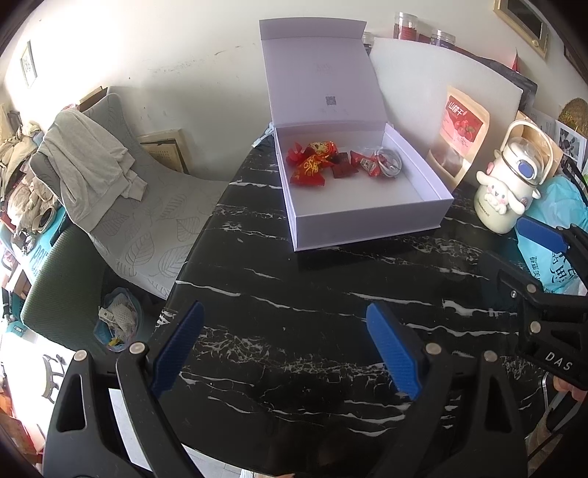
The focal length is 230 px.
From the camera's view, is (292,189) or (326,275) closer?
(326,275)

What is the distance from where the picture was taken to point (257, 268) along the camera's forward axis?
0.871 ft

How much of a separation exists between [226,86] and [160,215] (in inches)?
19.57

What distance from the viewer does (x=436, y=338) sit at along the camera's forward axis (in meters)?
0.192

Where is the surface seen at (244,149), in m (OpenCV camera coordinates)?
(-0.154, -0.321, 0.787)

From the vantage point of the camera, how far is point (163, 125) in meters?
0.757

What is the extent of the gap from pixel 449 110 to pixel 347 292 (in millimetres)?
331

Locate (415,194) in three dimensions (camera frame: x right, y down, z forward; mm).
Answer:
(211, -68, 323)

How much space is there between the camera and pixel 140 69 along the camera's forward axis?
0.547 metres

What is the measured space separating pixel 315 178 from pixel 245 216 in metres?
0.117

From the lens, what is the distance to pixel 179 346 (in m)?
0.079

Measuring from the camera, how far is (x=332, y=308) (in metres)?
0.229

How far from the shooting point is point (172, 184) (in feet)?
2.624

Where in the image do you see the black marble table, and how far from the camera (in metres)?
[294,294], 0.242 metres

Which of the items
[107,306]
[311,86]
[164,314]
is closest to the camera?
[164,314]

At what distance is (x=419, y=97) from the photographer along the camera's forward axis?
31.1 centimetres

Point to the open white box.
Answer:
(368, 205)

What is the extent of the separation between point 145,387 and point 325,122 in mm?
421

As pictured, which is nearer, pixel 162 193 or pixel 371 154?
pixel 371 154
